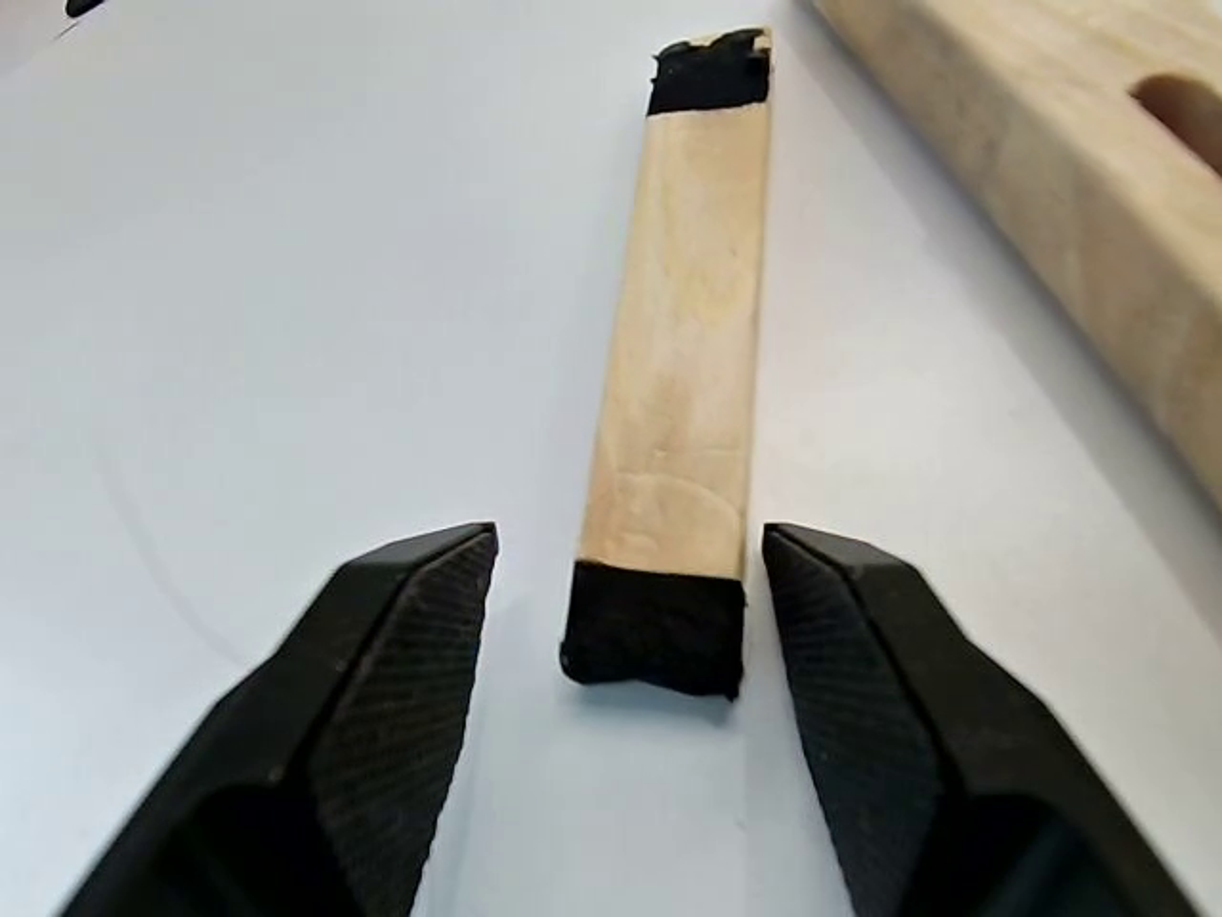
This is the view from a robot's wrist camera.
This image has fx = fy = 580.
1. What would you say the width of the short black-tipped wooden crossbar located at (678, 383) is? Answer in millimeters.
Around 27 millimeters, I'd say.
